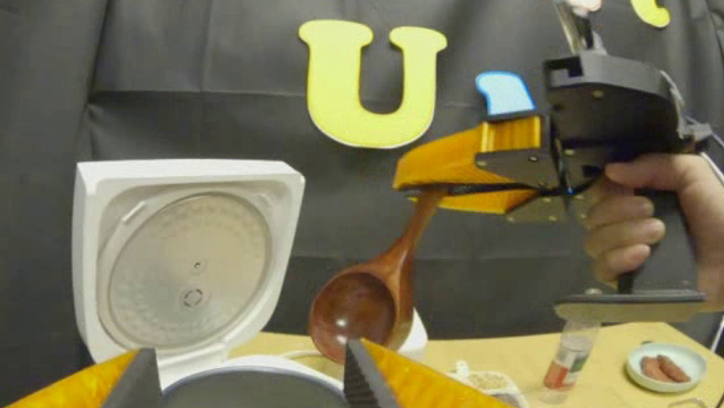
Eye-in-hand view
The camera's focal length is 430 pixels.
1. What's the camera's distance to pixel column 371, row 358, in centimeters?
14.0 cm
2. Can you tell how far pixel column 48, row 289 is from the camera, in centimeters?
75.8 cm
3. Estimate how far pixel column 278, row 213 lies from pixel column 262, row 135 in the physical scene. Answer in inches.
20.8 in
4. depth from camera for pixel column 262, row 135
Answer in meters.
0.948 m
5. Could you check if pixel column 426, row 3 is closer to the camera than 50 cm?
No
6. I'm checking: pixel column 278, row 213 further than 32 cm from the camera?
Yes
